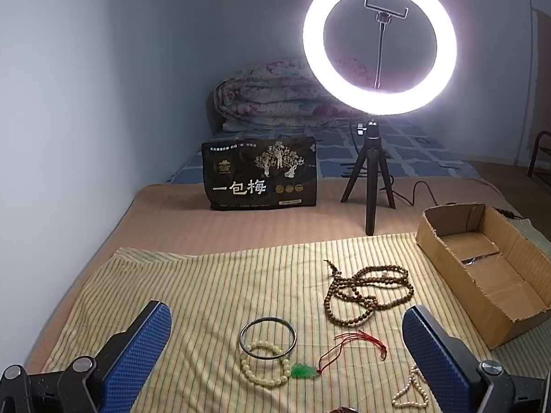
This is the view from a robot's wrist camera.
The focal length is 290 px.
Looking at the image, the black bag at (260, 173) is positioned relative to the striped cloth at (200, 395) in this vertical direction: up.
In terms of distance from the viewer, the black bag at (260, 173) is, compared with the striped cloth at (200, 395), farther.
